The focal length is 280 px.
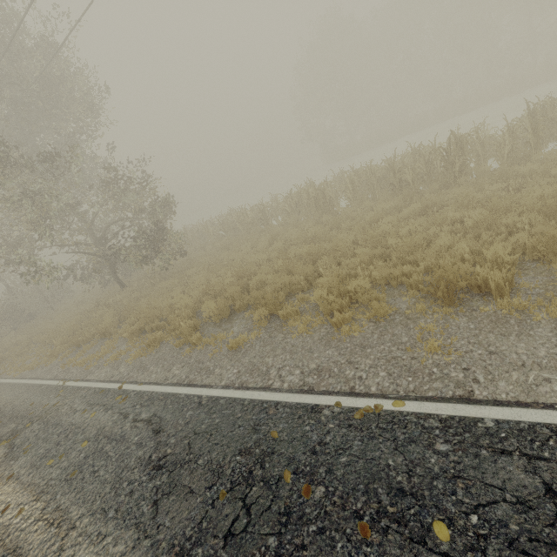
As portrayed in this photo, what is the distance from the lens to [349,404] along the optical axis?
388 cm

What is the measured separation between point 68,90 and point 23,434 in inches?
628

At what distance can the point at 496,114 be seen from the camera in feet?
73.8

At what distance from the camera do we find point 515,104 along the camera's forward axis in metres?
22.7

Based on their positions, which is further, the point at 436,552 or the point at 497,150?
the point at 497,150

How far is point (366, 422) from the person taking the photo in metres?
3.52

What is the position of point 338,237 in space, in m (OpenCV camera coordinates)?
(2.15, -1.47, 9.91)

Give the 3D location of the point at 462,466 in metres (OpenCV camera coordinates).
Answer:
(1.79, 1.83, 2.71)

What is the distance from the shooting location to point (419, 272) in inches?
243

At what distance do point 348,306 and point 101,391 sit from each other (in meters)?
6.60

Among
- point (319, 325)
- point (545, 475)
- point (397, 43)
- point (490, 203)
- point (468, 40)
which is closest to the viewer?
point (545, 475)

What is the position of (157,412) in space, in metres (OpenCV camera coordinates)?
(-2.36, 2.62, 5.42)

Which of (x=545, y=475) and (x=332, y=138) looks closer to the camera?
(x=545, y=475)

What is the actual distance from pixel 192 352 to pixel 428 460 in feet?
19.4

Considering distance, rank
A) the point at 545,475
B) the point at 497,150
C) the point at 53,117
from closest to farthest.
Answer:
the point at 545,475
the point at 497,150
the point at 53,117

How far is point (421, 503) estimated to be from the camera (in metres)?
2.57

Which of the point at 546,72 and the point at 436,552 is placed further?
the point at 546,72

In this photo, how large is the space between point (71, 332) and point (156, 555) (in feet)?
41.8

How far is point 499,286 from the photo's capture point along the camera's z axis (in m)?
4.57

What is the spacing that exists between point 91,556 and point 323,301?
564 cm

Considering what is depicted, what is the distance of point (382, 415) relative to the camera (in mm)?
3527
